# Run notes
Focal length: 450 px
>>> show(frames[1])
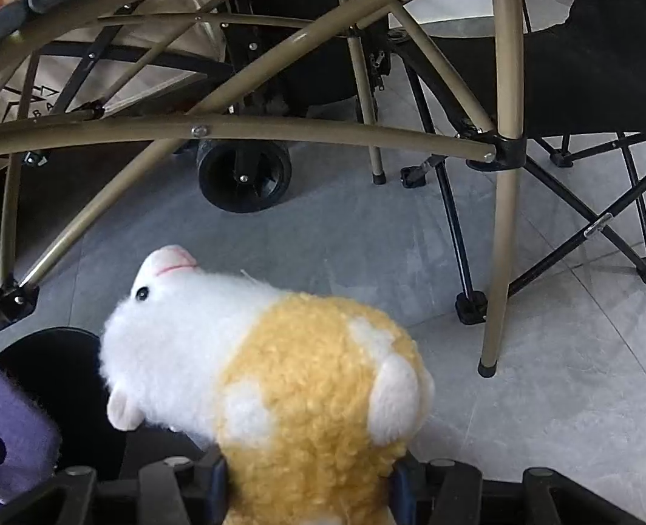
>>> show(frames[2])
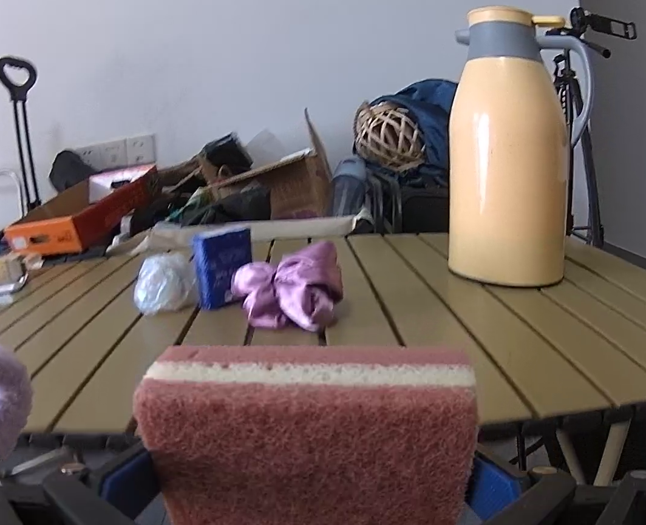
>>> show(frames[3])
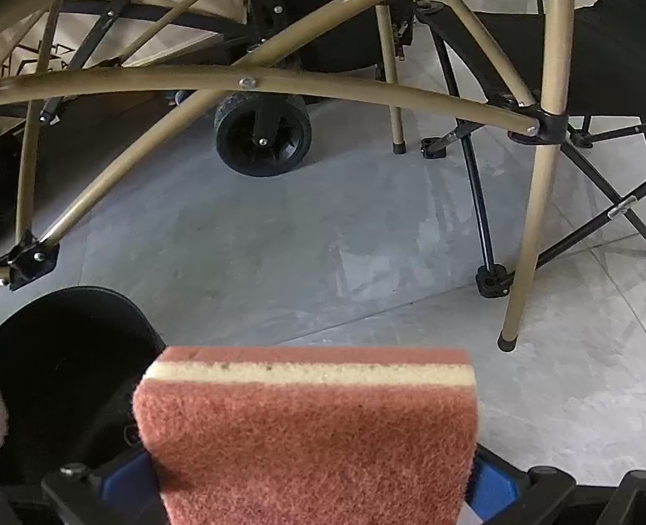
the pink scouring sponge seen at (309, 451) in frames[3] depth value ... 101 mm
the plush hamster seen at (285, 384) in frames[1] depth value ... 95 mm
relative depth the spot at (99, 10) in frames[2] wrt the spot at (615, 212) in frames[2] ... -823 mm
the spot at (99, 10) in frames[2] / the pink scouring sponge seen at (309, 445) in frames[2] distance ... 1472 mm
